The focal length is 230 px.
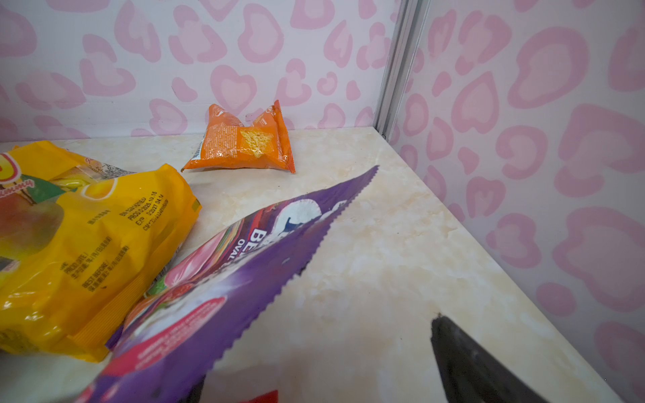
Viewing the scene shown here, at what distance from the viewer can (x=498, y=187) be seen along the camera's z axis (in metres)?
0.30

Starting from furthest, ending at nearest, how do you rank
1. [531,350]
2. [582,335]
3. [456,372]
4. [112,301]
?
[582,335]
[531,350]
[112,301]
[456,372]

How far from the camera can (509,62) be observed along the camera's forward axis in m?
0.27

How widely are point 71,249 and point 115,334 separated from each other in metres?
0.06

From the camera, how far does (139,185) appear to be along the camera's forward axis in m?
0.18

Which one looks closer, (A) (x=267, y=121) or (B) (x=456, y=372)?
(B) (x=456, y=372)

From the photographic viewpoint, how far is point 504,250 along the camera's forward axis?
0.976ft

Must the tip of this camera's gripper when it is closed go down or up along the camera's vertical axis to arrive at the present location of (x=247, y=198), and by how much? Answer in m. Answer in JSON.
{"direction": "up", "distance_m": 0.055}

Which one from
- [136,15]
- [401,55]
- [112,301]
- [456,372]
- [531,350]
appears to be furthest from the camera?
[401,55]

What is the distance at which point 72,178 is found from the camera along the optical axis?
0.20 metres

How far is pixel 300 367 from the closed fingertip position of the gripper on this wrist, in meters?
0.09

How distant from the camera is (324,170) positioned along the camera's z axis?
0.34 metres

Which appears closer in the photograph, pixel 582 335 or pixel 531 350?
pixel 531 350

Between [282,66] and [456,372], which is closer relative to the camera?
[456,372]

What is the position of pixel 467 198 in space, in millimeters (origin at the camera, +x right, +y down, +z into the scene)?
(221, -6, 340)

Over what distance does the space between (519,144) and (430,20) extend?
0.783ft

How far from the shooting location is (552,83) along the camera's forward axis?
23.4cm

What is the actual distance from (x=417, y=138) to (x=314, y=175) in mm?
226

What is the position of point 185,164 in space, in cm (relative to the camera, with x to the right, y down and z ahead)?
(-19.0, -5.0, 31.7)

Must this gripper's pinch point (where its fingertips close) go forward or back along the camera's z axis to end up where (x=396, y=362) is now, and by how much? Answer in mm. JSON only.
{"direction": "forward", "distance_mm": 73}

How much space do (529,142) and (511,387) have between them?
29.3 centimetres

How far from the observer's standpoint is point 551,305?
25.6cm

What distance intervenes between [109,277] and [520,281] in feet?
1.35

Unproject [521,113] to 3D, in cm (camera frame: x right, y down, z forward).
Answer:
(23.3, -9.7, 26.2)

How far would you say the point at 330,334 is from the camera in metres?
0.18

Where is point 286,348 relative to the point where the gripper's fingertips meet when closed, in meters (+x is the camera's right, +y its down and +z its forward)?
(-0.024, 0.051, 0.072)

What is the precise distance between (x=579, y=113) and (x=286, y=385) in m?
0.34
